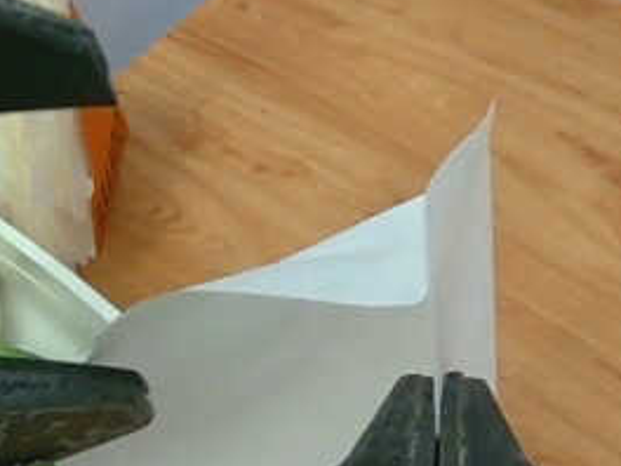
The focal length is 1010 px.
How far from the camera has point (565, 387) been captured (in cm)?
55.4

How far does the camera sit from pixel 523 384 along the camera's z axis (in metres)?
0.563

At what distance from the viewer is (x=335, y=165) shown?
706 millimetres

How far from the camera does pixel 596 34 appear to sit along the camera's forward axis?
2.345 feet

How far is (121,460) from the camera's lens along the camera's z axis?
0.176 meters

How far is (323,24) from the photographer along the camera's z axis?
0.801 metres

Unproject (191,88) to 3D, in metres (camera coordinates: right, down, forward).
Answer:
(-0.087, -0.110, 0.795)

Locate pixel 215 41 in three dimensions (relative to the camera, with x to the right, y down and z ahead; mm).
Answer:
(-71, -151, 822)

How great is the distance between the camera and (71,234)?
68.2 cm

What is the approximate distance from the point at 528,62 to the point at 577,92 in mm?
48

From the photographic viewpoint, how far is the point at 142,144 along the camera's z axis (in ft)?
2.528

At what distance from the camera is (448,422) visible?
117 millimetres

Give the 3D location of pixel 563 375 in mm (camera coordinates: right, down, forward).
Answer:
(145, 81, 558)
